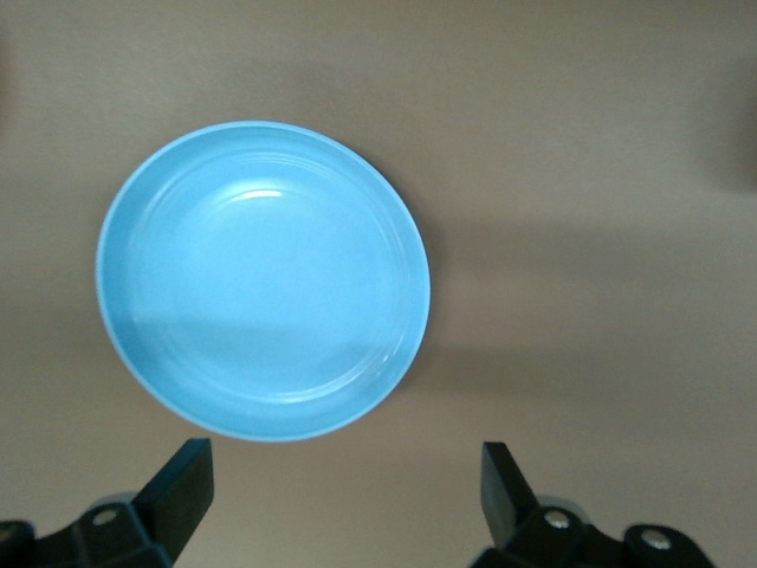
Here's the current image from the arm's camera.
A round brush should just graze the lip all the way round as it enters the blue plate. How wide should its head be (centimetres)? 19.0 cm
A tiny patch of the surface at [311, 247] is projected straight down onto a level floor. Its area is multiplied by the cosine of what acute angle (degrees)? 1°
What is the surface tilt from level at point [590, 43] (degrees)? 0°
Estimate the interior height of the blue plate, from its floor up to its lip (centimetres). 1.5 cm
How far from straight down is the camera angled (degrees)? 14°
